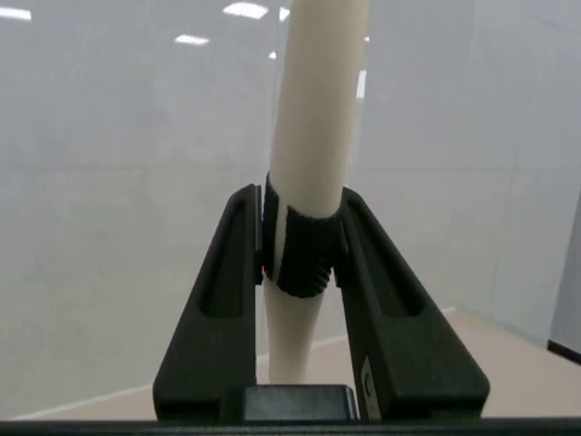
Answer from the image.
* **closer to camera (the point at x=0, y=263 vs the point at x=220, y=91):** The point at x=0, y=263.
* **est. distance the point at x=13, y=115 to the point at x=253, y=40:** 37.9 cm.
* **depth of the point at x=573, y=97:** 116.7 cm.
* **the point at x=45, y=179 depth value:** 52.9 cm.
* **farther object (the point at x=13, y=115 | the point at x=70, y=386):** The point at x=70, y=386.
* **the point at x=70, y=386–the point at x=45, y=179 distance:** 32.4 cm.
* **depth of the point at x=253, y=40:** 66.1 cm.
